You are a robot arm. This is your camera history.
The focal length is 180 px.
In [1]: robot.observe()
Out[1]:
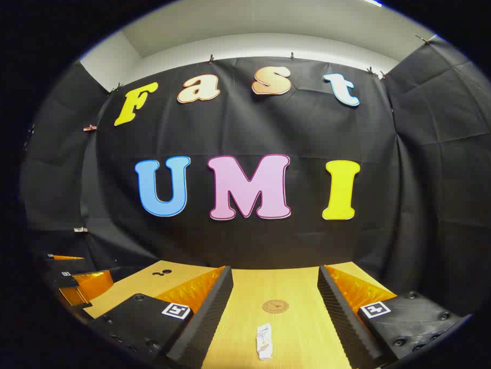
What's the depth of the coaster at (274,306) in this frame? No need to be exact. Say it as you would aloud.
four hundred thirty-six millimetres
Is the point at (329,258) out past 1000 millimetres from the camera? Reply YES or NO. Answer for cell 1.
NO
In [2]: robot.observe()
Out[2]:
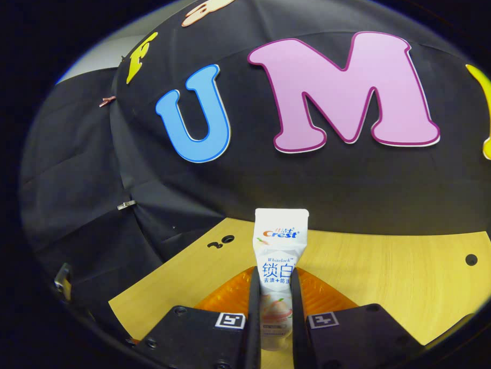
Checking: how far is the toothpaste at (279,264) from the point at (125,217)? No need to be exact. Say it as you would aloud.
one thousand twenty-seven millimetres
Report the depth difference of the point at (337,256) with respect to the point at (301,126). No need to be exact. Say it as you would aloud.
fifty-three millimetres
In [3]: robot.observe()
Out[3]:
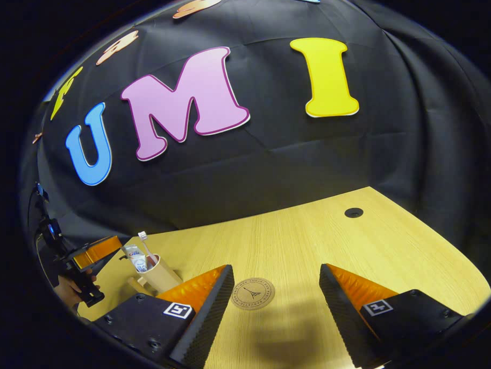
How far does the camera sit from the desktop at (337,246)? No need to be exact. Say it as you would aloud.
three hundred sixteen millimetres
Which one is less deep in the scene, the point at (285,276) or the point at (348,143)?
the point at (285,276)
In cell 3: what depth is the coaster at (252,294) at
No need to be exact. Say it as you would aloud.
two hundred sixty millimetres
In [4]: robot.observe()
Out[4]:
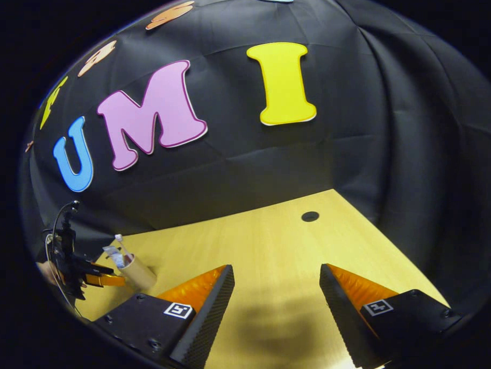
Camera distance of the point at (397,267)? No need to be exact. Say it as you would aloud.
one hundred ninety-four millimetres
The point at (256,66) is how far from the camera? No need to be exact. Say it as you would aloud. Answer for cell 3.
three hundred sixty-four millimetres
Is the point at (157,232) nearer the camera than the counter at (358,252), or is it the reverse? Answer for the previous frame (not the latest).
the counter at (358,252)
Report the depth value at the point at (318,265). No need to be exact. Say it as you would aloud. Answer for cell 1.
seven hundred forty-six millimetres
